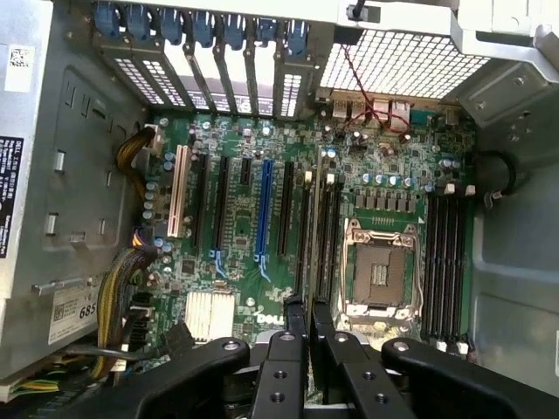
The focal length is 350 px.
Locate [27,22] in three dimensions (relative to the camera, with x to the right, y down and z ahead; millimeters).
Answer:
(-138, -105, 187)

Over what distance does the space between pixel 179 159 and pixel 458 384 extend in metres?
0.29

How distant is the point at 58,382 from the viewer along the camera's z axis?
0.821 feet

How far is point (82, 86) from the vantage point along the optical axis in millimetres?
222

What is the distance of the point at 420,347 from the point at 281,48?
0.659 feet

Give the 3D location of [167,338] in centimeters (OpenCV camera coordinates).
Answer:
(-8.7, 9.7, 26.5)

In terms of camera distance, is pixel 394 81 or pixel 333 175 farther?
pixel 333 175

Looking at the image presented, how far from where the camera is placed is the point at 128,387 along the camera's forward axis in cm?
8.0

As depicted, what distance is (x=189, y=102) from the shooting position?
31.5 centimetres

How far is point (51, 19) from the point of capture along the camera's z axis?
0.618ft

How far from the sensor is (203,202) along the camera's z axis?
1.055ft

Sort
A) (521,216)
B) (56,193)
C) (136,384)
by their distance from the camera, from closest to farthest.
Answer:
(136,384), (56,193), (521,216)

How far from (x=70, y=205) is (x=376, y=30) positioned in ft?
0.71

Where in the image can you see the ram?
(307, 254)

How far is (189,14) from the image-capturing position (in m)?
0.21

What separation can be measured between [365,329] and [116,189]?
25.7 cm

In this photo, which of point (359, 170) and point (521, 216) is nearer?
point (521, 216)

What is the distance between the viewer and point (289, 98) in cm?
28.4
